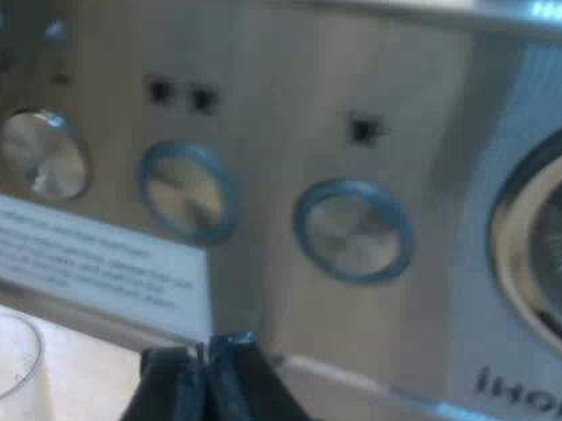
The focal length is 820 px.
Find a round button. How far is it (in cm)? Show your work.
Position in the image: (353, 228)
Endpoints: (311, 187), (397, 273)
Span in pixels = √((397 − 311)² + (273 − 187)²) = 122 px
Real span ≈ 2.0 cm
Distance = focal length × real span / span in pixels = 820 × 2.0 / 122 = 13.4 cm
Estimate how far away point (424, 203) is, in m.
0.12
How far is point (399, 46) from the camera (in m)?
0.11
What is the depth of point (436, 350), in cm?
13.9
